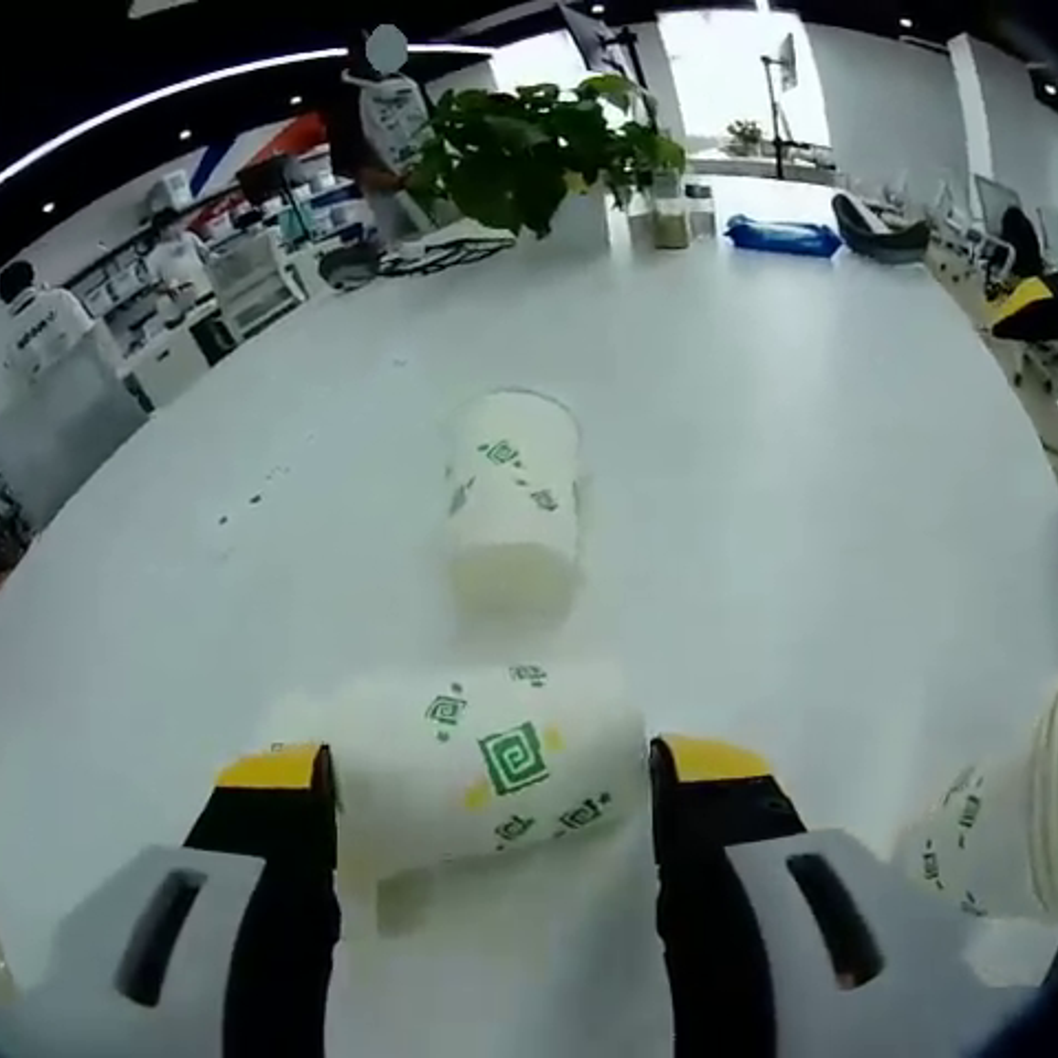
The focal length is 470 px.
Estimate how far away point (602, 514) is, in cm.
23.6
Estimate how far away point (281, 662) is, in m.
0.22
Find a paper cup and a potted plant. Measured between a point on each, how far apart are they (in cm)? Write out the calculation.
Paper cup: at (514, 461), depth ≈ 18.8 cm
Potted plant: at (510, 155), depth ≈ 44.0 cm
Difference in the image plane ≈ 43.2 cm
Depth difference = 44.0 - 18.8 = 25.2 cm
Straight-line distance = sqrt(difference in the image plane^2 + depth difference^2) = sqrt(43.2^2 + 25.2^2) = 50.0 cm
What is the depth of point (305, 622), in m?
0.24
